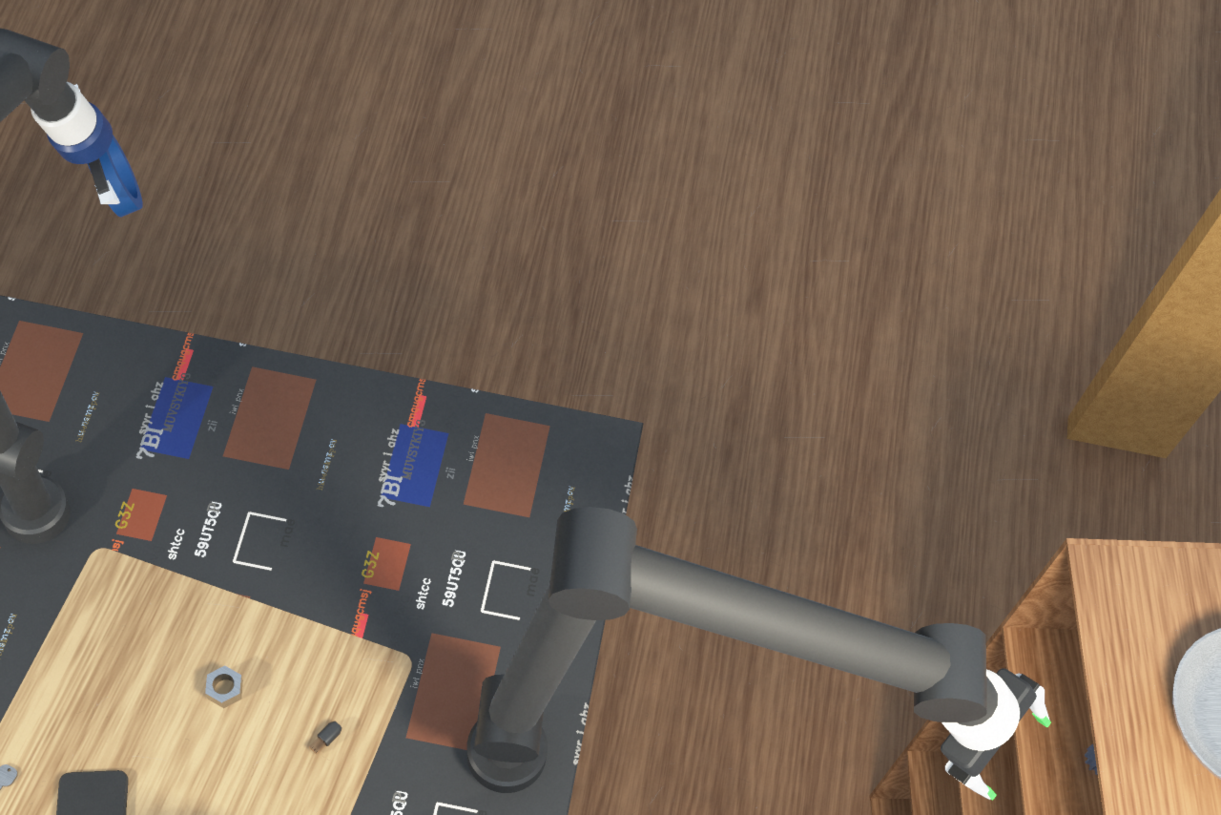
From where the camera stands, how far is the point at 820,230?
11.020 ft

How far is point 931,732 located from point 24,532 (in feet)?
4.26

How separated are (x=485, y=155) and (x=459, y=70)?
8.48 inches

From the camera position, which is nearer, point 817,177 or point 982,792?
point 982,792

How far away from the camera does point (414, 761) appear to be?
1.97m

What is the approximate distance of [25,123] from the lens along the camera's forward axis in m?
3.32

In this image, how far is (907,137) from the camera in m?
3.49

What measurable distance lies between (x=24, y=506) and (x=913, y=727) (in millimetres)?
1542

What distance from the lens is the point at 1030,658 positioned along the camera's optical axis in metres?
2.13

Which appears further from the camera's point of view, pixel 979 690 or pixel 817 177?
pixel 817 177

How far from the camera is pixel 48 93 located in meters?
1.72

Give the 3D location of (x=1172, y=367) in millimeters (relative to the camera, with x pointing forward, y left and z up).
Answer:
(2917, -948, 67)

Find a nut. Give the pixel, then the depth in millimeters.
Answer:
(220, 677), 1980 millimeters

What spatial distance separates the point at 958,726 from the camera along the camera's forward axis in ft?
5.59

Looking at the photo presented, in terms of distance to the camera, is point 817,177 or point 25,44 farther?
point 817,177

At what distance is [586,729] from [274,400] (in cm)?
94.1

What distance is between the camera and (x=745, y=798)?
2.81 metres

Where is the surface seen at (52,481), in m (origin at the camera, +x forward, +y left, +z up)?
(2.056, 0.663, -0.088)
